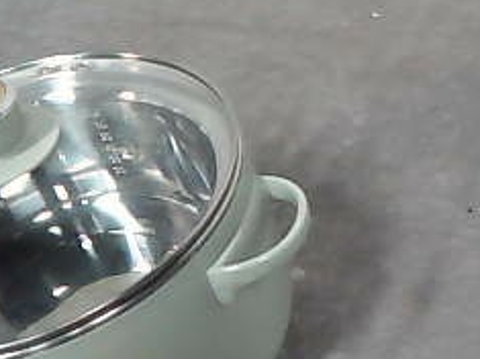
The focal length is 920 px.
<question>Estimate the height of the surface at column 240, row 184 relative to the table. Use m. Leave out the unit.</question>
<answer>0.128</answer>
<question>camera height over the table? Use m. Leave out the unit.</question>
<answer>0.412</answer>
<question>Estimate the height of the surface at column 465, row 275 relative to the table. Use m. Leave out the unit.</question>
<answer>0.000</answer>
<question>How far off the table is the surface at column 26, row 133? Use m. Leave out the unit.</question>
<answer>0.168</answer>
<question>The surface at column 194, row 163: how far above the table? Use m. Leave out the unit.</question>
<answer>0.108</answer>
